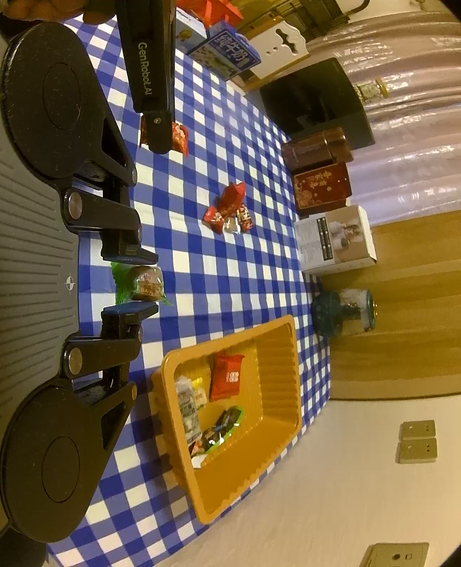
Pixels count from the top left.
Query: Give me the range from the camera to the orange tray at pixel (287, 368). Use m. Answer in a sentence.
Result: That's 0.416 m.
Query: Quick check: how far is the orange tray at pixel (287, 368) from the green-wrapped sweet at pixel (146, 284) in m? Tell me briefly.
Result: About 0.354 m, straight-line.
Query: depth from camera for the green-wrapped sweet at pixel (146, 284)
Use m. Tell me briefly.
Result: Around 0.131 m.
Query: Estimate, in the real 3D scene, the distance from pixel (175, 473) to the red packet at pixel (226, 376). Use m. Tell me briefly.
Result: About 0.147 m, straight-line.
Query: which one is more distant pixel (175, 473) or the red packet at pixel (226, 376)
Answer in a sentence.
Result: My answer is the red packet at pixel (226, 376).
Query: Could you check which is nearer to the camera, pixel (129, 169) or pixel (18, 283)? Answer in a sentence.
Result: Pixel (18, 283) is nearer the lens.
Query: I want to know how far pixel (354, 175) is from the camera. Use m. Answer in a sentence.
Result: It's 1.393 m away.
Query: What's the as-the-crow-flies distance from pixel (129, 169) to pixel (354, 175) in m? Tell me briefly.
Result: Approximately 1.704 m.
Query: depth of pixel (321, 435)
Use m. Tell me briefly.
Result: About 0.535 m from the camera.
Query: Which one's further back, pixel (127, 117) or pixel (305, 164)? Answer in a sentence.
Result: That would be pixel (305, 164).
